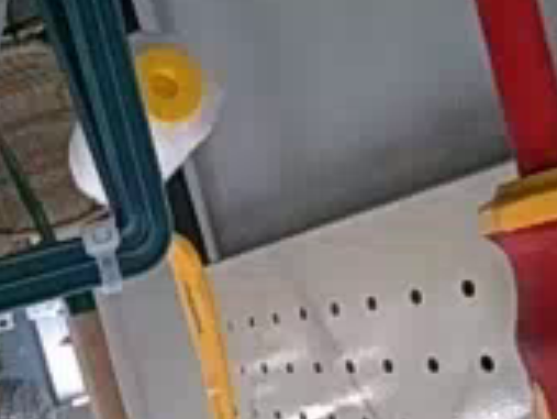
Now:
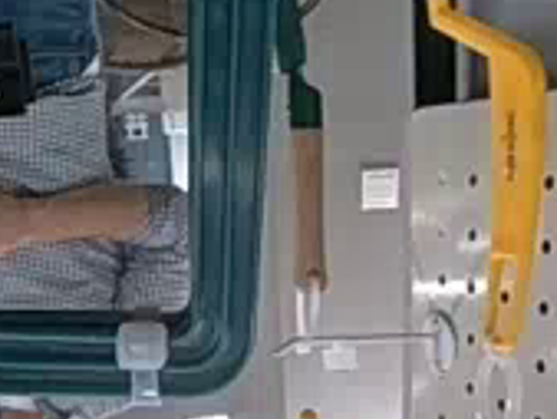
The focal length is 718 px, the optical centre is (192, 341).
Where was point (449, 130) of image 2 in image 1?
hidden
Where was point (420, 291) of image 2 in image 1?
out of view
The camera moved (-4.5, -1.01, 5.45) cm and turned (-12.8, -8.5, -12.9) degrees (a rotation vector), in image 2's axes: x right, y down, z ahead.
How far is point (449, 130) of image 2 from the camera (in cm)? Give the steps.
Same point in image 1: hidden, so can't triangulate
Depth by eye ≈ 38.8 cm
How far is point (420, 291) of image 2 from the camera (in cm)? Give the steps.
Same point in image 1: out of view, so can't triangulate
Depth by eye ≈ 44.3 cm
